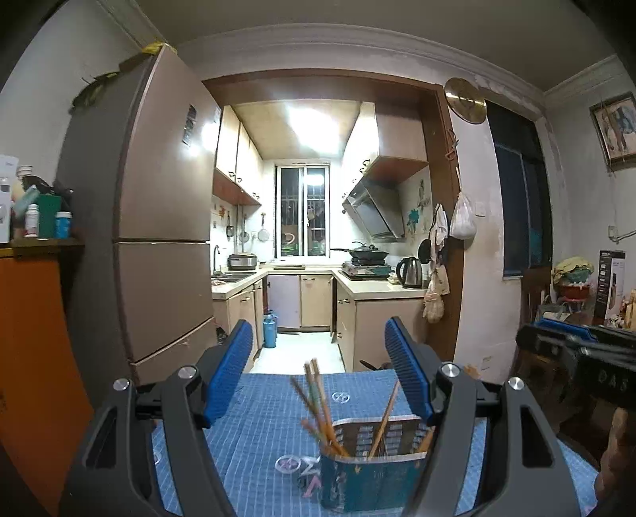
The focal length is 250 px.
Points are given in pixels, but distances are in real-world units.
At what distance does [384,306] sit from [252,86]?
1611mm

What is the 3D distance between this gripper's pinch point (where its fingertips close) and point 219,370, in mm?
62

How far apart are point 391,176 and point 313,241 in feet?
5.891

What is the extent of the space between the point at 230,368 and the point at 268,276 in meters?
2.868

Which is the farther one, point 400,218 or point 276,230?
point 276,230

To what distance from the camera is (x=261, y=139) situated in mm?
2534

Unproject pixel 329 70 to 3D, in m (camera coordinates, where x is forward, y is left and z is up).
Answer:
(1.097, -0.060, 1.128)

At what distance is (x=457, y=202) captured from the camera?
1163 millimetres

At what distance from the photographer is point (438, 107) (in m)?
1.154

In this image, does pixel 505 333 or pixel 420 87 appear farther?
pixel 505 333

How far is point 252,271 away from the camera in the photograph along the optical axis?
2.744m

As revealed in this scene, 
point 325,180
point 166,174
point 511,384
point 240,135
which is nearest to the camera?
point 511,384

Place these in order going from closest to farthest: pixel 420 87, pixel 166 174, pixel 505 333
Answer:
pixel 166 174
pixel 420 87
pixel 505 333

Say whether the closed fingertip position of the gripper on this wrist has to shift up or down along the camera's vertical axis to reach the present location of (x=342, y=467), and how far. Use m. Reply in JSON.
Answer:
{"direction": "down", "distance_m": 0.184}

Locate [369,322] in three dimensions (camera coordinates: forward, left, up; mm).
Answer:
(1476, -313, -368)

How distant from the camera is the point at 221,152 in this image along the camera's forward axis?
64.46 inches

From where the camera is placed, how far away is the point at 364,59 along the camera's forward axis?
3.605ft

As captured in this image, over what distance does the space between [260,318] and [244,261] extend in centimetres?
84.9

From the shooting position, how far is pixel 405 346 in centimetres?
9.6

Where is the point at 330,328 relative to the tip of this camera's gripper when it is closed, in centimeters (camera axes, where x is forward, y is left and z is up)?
(278.7, -13.6, -75.8)

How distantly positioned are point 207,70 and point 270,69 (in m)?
0.434

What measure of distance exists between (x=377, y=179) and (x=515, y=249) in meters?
1.266

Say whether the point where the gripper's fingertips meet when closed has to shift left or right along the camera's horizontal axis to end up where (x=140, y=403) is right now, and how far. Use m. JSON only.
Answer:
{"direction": "left", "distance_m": 0.065}

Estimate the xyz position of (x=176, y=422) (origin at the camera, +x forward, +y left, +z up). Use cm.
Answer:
(5.3, 4.4, -4.9)

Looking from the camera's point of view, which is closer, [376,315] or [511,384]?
[511,384]

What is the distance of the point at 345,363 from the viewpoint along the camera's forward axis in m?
1.918

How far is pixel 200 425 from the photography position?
6.1 cm
